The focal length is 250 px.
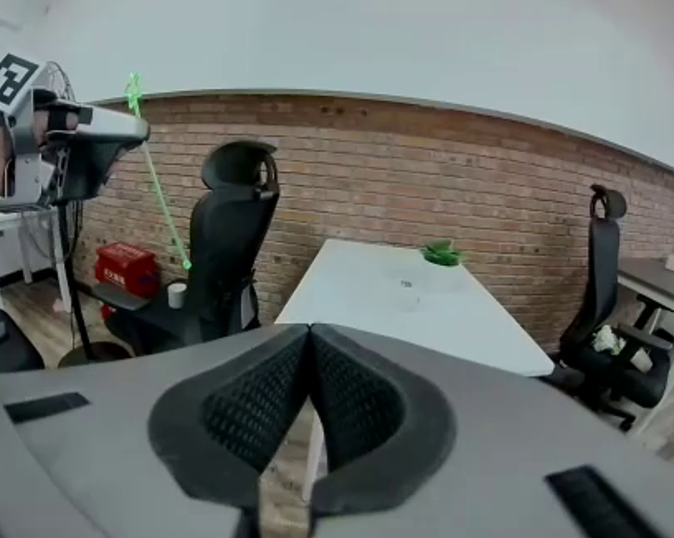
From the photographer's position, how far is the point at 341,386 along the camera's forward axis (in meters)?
0.094

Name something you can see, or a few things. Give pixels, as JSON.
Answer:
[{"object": "small clear cup", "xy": [407, 286]}]

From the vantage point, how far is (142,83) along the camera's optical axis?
84.6 cm

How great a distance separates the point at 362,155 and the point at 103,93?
160.4cm

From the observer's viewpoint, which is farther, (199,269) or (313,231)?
(313,231)

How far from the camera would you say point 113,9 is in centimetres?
61.5

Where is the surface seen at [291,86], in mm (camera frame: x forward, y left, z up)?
(873, 186, 779)

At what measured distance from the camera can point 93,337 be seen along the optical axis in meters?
1.253

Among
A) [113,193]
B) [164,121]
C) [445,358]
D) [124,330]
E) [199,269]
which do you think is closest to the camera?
[445,358]

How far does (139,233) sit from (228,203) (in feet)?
3.782

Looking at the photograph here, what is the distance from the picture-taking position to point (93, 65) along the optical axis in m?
0.771

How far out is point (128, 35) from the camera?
2.348 ft

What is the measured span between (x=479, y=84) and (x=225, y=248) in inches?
48.56

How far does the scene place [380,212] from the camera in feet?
3.920

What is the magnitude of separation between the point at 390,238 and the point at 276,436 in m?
1.201

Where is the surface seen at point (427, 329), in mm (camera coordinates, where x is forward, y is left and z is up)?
(588, -209, -145)

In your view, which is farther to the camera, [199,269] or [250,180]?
[250,180]

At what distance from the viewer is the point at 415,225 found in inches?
47.73
